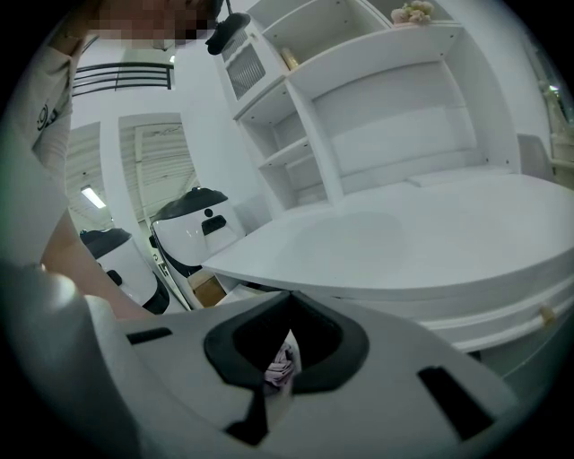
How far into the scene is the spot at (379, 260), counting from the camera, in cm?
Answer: The camera is separated from the spot at (379, 260) by 15.1 cm.
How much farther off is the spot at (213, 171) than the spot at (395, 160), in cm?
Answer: Relative to the camera, the spot at (213, 171) is deeper than the spot at (395, 160) by 59.7 cm.
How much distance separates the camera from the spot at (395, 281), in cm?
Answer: The distance from the camera to the spot at (395, 281) comes out to 11.3 cm.
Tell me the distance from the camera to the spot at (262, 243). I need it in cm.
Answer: From where the picture was taken, the spot at (262, 243) is about 36.2 cm away.
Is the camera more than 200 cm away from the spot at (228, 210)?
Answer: No.
